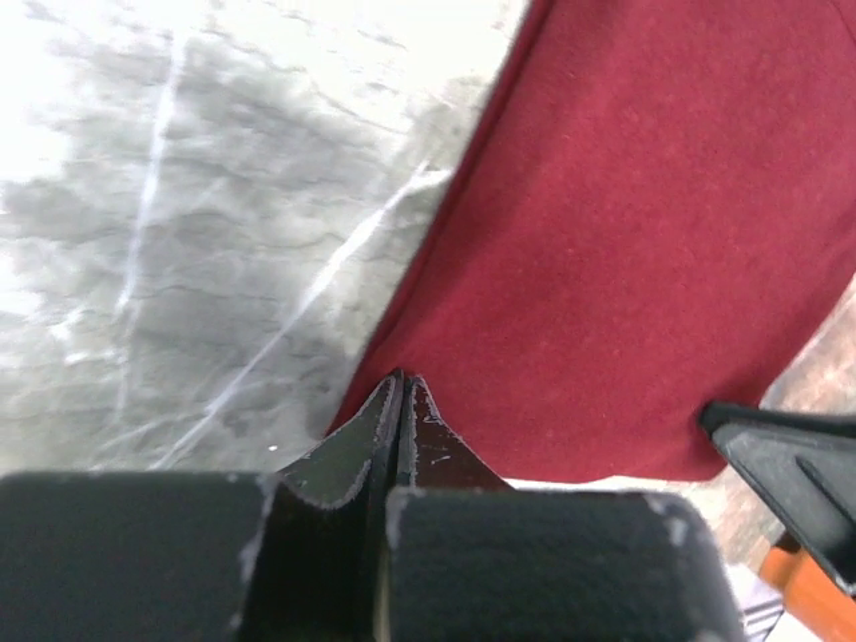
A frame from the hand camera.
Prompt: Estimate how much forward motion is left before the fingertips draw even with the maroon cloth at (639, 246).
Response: 5.6 cm

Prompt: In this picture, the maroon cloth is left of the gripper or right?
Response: right

